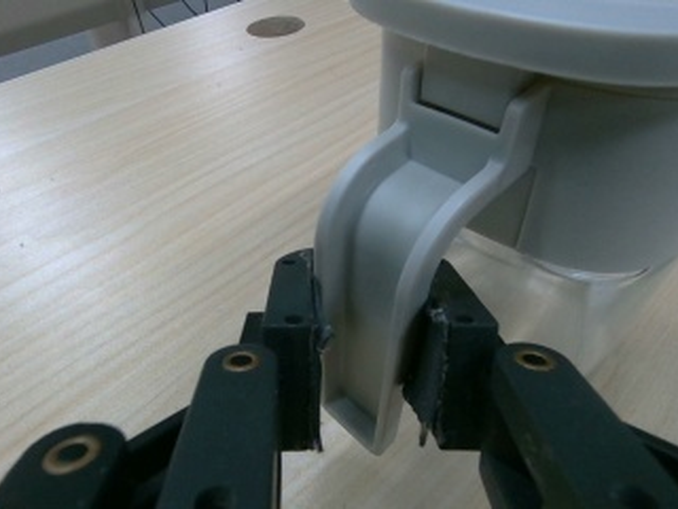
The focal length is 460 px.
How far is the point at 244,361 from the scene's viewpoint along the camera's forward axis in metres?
0.070

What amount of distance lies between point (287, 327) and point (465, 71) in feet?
0.154

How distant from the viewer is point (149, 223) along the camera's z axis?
0.692 feet

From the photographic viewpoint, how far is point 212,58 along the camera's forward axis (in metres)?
0.346

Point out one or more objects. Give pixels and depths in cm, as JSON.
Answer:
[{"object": "grommet", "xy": [276, 26], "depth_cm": 39.0}, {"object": "grey latch handle", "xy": [382, 295], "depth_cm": 7.9}, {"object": "lid", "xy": [592, 32], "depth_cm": 6.0}]

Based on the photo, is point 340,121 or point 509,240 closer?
point 509,240

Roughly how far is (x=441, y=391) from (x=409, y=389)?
0.038 ft

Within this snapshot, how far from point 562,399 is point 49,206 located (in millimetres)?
240

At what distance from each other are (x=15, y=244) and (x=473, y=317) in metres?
0.213

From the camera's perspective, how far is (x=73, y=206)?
221 mm

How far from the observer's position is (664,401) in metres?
0.143

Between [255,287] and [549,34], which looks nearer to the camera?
[549,34]

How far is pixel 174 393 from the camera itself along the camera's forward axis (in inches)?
5.91

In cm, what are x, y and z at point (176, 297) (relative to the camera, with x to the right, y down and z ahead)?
(-6.4, 1.7, 17.9)

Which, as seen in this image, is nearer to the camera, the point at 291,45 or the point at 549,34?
the point at 549,34

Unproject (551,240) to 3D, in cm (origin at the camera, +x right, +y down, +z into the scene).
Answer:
(3.7, -0.2, 8.1)

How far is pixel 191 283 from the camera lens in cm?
18.4

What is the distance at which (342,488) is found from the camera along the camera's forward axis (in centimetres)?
12.8
